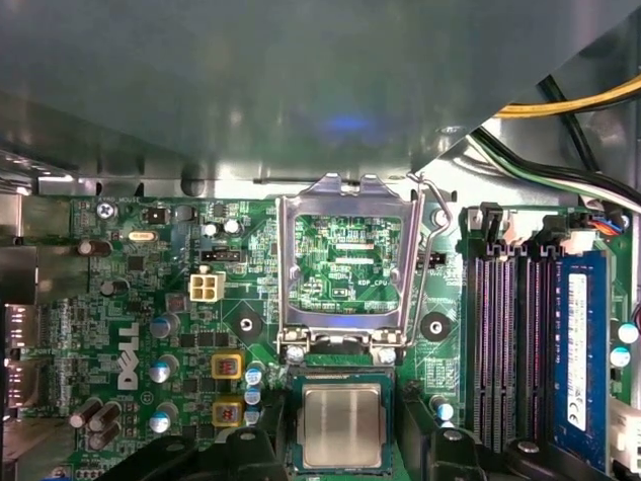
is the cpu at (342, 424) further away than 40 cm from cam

no

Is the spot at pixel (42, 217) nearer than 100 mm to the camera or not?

no

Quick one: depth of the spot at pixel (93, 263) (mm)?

157 mm

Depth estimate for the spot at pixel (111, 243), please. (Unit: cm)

15.7 cm

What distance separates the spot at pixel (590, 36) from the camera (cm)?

5.2 cm

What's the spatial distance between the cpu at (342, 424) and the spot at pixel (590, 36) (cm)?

14.1 cm

